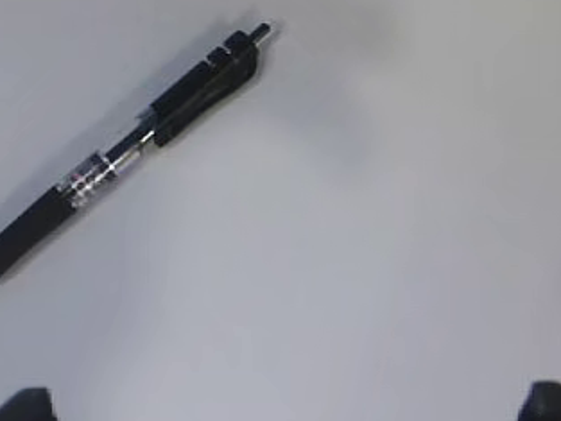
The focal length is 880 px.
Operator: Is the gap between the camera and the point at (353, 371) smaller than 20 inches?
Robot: Yes.
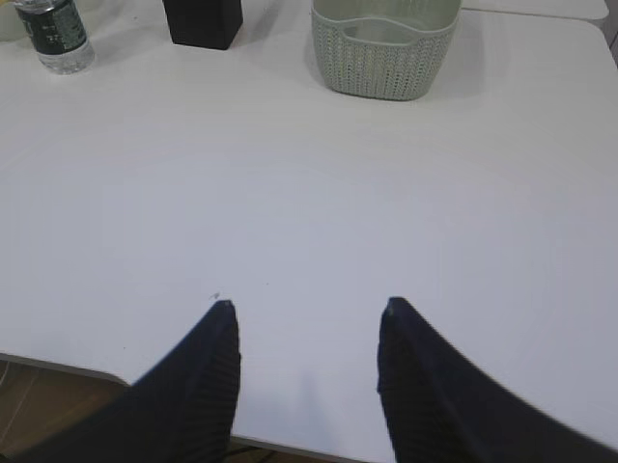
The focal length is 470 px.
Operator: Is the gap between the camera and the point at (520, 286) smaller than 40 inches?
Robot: Yes.
